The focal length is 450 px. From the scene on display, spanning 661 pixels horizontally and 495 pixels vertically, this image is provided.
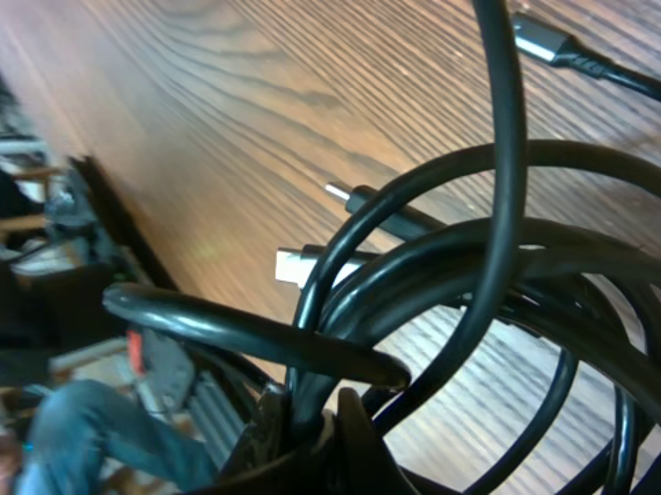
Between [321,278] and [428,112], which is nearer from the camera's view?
[321,278]

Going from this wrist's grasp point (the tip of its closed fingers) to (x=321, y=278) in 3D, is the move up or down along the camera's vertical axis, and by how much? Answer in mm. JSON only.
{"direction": "up", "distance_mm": 28}

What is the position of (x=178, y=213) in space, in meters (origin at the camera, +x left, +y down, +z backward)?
(0.115, -0.026, -0.338)

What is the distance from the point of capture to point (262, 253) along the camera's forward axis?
0.912 feet

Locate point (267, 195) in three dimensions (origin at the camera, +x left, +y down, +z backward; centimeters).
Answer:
(3.7, -3.1, -26.4)

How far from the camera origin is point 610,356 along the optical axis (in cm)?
8.6

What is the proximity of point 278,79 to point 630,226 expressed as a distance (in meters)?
0.178

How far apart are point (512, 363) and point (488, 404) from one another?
2.4cm

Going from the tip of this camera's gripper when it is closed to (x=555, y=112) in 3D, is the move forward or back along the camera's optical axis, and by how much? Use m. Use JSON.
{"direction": "forward", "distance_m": 0.059}

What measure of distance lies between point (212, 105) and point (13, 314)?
175 mm

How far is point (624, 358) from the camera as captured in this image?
0.086 meters

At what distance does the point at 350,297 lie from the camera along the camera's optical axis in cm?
8.6

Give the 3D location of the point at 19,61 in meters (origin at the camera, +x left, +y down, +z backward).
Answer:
(0.372, -0.224, -0.525)

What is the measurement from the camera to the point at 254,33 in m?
0.247

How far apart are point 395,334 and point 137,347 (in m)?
0.243

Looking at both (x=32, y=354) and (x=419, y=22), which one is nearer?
(x=419, y=22)

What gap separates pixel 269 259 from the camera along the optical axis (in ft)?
0.897

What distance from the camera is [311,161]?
23.6cm

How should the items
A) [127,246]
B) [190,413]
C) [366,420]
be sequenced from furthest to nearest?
[127,246] → [190,413] → [366,420]

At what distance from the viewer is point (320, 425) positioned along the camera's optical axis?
0.073 meters

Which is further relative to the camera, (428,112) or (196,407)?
(196,407)

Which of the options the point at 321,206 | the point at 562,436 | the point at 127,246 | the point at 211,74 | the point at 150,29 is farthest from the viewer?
the point at 127,246

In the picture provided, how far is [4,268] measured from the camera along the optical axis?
0.281 metres

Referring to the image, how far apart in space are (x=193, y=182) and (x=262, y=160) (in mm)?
79

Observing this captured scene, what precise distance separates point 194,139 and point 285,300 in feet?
0.426

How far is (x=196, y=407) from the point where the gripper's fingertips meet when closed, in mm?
275

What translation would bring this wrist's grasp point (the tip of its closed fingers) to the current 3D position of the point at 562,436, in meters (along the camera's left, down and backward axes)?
(-0.091, 0.039, -0.078)
